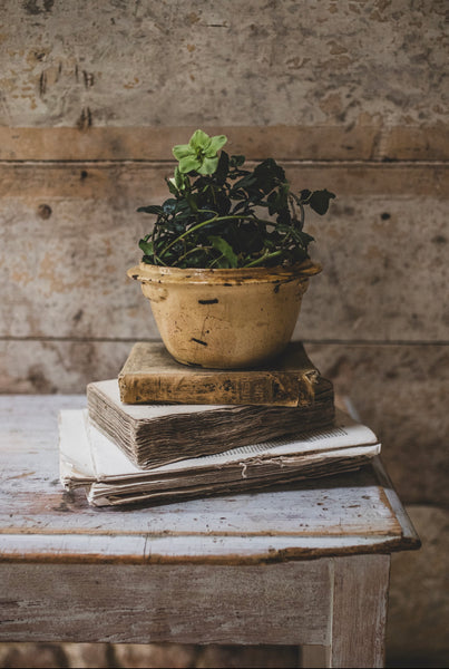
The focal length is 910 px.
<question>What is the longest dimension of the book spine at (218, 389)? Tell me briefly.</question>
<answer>Probably 17.2 cm.</answer>
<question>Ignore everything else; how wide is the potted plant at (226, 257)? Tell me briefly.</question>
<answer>Roughly 16.0 cm.</answer>
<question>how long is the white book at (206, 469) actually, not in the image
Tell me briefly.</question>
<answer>Best guess, 27.9 cm.</answer>
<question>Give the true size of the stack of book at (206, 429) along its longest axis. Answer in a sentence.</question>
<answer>I make the stack of book at (206, 429) about 27.3 cm.</answer>
